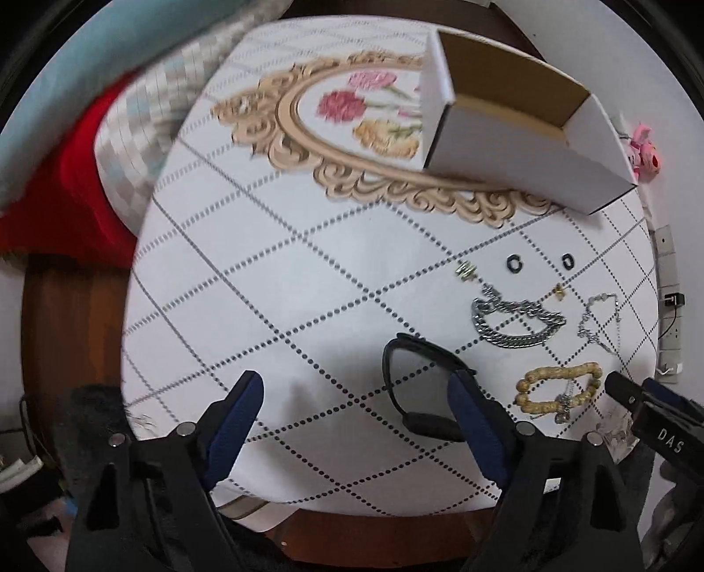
### What's the 3D distance pixel [329, 277] to pixel [250, 82]?
23.8 centimetres

### What's the 3D distance the open white cardboard box at [519, 145] to pixel [380, 268]?
12.8 centimetres

### What's the 3D distance the white patterned tablecloth at [308, 264] to the black wristband at [429, 424]?
12.9 centimetres

### What's the 3D distance pixel [248, 316] to pixel [373, 203]?
11.5 centimetres

### What's the 3D distance pixel [281, 167] to pixel [181, 397]?
19.1 centimetres

### Where along the depth axis is the white patterned tablecloth at [308, 264], counting from the camera?
17.4 centimetres

### Where along the depth axis is the black wristband at [429, 424], counting from the camera?
15.1 centimetres

### Which lies at the greater depth: the open white cardboard box at [519, 145] or pixel [281, 167]?
pixel [281, 167]

